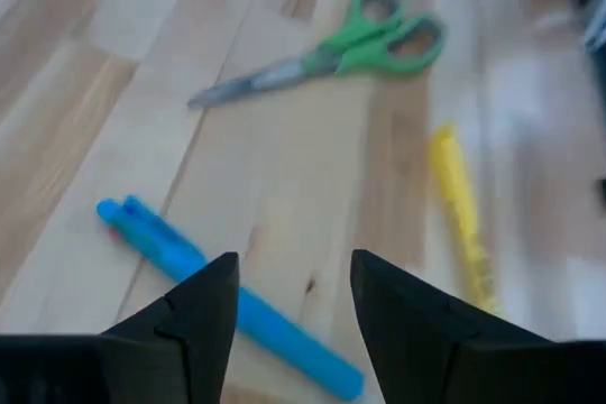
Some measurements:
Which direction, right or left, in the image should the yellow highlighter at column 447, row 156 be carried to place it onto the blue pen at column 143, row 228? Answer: left
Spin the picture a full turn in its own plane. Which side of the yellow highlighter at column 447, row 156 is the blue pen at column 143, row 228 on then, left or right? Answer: left
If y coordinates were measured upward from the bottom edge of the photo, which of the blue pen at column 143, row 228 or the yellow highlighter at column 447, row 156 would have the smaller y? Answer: the blue pen
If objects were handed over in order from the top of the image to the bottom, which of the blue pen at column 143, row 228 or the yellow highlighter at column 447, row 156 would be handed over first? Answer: the yellow highlighter
